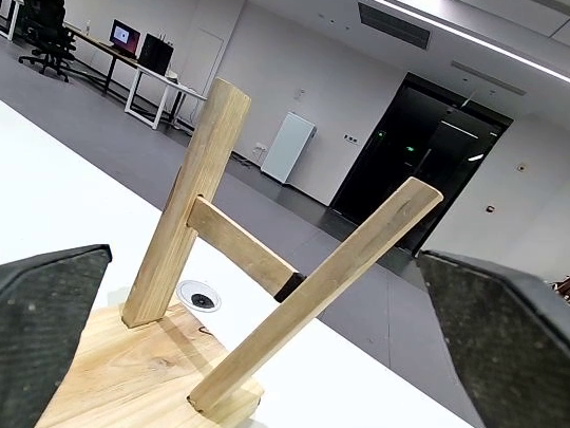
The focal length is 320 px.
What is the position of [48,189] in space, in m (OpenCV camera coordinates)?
(-0.326, -0.033, 0.425)

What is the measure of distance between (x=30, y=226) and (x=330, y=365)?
38.3 cm

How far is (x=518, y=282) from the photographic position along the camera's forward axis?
0.205 feet

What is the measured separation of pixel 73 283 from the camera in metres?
0.071

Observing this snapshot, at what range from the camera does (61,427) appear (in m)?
0.166

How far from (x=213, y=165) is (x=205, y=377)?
0.167m

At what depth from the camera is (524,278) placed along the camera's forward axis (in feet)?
0.209

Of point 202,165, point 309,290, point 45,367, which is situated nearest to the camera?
point 45,367

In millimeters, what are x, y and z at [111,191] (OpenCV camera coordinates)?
(-288, -37, 519)

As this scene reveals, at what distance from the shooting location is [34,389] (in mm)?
57

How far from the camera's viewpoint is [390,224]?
18.6cm

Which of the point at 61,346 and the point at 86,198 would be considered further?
the point at 86,198

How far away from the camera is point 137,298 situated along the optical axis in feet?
0.849

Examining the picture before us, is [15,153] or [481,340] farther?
[15,153]

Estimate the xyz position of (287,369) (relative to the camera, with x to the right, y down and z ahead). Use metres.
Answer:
(0.003, 0.170, 0.340)

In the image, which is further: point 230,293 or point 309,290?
point 230,293

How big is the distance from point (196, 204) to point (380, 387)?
328 mm

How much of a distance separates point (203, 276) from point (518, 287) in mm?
401

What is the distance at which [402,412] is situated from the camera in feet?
1.230

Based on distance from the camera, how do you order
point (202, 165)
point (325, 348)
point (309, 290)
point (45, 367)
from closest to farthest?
point (45, 367) < point (309, 290) < point (202, 165) < point (325, 348)

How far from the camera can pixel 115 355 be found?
0.741ft

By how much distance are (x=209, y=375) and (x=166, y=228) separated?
0.120m
